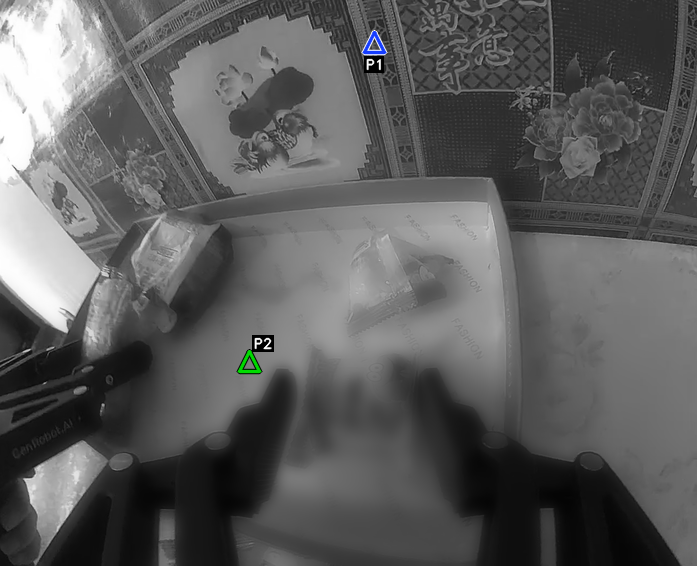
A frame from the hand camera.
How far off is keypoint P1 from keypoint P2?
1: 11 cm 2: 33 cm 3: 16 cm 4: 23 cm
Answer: 3: 16 cm
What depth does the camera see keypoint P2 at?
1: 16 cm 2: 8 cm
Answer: 1: 16 cm
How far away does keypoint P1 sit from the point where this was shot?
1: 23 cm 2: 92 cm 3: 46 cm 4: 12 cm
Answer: 4: 12 cm
